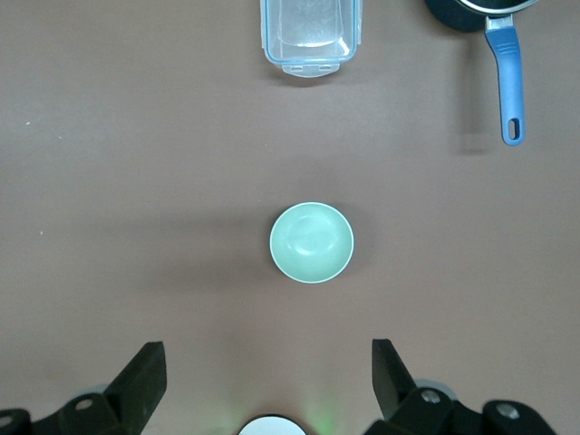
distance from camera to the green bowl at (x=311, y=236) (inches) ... 23.9
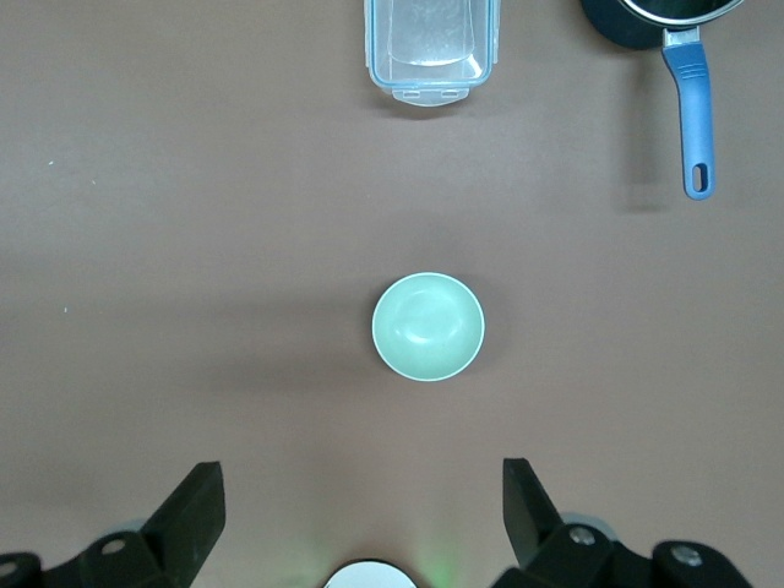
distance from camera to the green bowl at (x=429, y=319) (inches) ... 24.1
